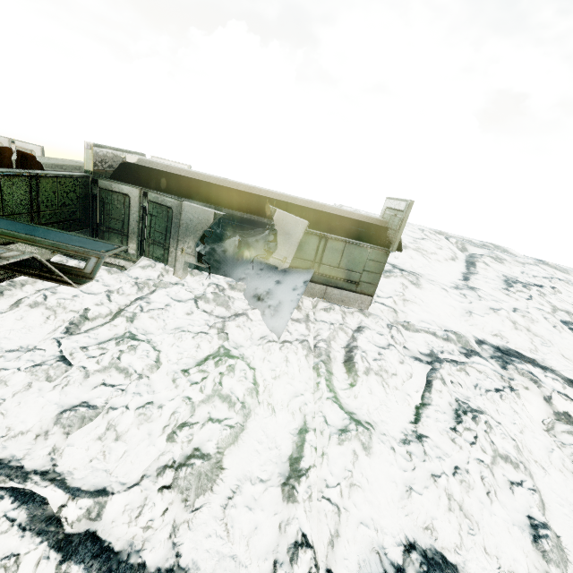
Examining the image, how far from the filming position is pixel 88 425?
5148 mm

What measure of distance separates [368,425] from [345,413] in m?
0.57

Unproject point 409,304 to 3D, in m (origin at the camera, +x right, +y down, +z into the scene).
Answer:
(5.25, 0.78, 12.21)

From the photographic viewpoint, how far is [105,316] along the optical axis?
7.61 m

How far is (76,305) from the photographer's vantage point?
7543mm

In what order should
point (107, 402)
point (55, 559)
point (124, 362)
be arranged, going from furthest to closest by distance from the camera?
point (124, 362) → point (107, 402) → point (55, 559)

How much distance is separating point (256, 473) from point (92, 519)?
8.20 feet

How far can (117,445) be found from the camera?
5.03 m

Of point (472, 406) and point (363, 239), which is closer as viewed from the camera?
point (472, 406)

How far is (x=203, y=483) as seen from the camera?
4.81 metres

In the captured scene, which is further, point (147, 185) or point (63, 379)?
point (147, 185)

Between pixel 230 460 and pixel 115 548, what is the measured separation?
6.32 ft

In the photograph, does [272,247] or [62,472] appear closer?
[62,472]

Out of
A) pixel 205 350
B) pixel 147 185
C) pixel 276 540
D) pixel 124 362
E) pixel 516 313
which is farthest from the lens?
pixel 516 313

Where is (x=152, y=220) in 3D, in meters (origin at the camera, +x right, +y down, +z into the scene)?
(-4.76, -2.34, 10.19)

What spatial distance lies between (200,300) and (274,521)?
20.0 ft

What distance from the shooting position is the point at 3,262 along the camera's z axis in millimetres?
3953

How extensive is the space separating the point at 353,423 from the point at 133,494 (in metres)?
4.29

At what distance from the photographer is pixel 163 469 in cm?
478

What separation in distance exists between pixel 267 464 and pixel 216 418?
1325 mm

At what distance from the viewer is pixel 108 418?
5.28m

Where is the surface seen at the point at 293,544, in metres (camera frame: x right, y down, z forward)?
(0.10, 3.92, 4.35)

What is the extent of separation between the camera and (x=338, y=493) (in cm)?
512
